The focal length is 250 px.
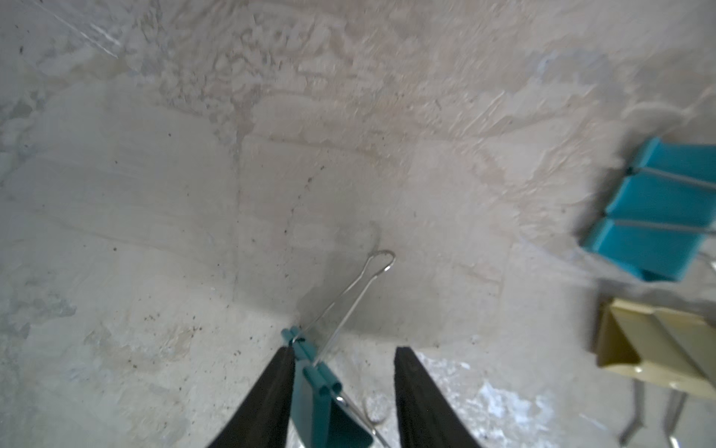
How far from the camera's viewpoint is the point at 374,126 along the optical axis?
12.8cm

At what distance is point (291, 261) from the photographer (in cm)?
12.9

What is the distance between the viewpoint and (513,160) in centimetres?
11.7

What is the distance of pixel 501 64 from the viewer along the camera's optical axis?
12.1cm

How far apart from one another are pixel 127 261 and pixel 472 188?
19.0 cm

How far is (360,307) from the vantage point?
0.12 metres

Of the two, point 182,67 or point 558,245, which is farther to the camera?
point 182,67

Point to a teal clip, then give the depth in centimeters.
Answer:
(314, 404), 7.2 centimeters

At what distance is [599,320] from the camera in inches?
4.19

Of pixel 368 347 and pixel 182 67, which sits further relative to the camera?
pixel 182 67

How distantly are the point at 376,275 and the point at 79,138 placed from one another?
197 millimetres

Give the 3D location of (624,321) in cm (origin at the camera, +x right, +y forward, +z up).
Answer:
(10.9, 9.8, -3.8)

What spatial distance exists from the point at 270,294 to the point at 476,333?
3.94 inches

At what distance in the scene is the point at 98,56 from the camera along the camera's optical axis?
0.16 m

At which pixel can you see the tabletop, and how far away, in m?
(154,194), 0.144 m

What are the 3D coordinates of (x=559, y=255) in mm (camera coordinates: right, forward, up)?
(94, 111, -16)

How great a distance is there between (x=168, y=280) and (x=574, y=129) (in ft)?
0.70

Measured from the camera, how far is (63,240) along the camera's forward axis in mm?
151
